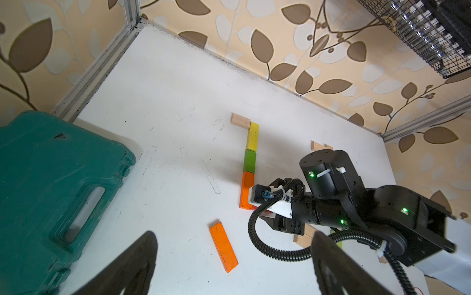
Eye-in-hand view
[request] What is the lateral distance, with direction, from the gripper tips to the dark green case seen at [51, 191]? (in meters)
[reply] Left: 0.284 m
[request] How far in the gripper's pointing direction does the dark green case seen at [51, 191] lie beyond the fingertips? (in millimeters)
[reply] ~135 mm
